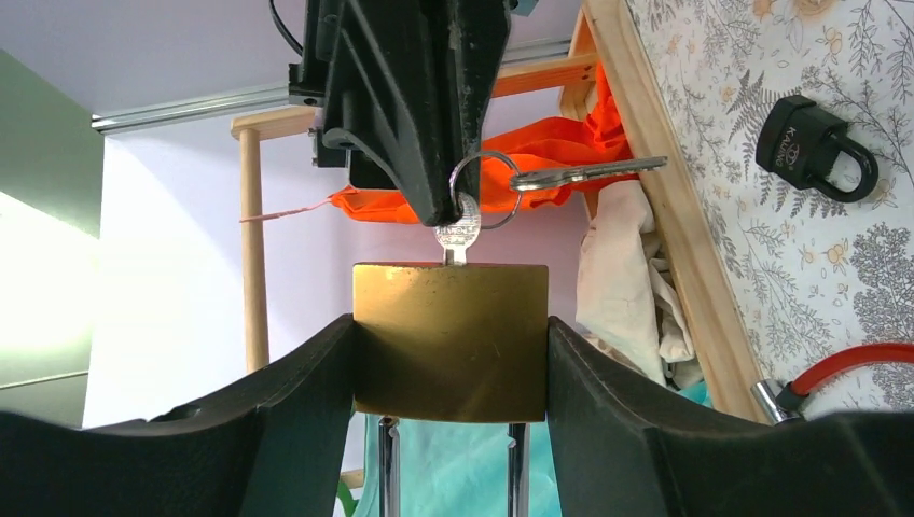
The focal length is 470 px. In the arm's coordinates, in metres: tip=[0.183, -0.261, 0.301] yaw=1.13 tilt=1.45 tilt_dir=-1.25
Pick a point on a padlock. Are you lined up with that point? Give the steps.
Padlock: pixel (448, 318)
Spot straight below the gripper: right of the picture
Gap right in the picture ≈ -0.005 m
Gap up in the picture ≈ 0.020 m
Picture right, in the arm's axes = (cos(yaw), sin(yaw)) = (cos(1.13), sin(1.13)) = (0.427, 0.904)
Picture up, in the arm's axes = (-sin(yaw), cos(yaw)) = (-0.904, 0.427)
Move = gap right × picture right + gap up × picture up = -0.005 × (0.427, 0.904) + 0.020 × (-0.904, 0.427) = (-0.020, 0.004) m
Goal = tip + move = (0.183, -0.261) + (-0.020, 0.004) = (0.163, -0.257) m
Distance to move = √((-0.020)² + 0.004²) = 0.02040 m
Lined up (within 0.02 m)? 0.02040 ≥ 0.02, so no
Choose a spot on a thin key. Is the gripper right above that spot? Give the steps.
Thin key: pixel (455, 236)
Spot straight below the gripper: right of the picture
Gap right in the picture ≈ -0.027 m
Gap up in the picture ≈ 0.016 m
Picture right, in the arm's axes = (cos(yaw), sin(yaw)) = (cos(1.13), sin(1.13)) = (0.427, 0.904)
Picture up, in the arm's axes = (-sin(yaw), cos(yaw)) = (-0.904, 0.427)
Move = gap right × picture right + gap up × picture up = -0.027 × (0.427, 0.904) + 0.016 × (-0.904, 0.427) = (-0.026, -0.018) m
Goal = tip + move = (0.183, -0.261) + (-0.026, -0.018) = (0.157, -0.279) m
Distance to move = √((-0.026)² + (-0.018)²) = 0.032 m
Lined up (within 0.02 m)? 0.032 ≥ 0.02, so no
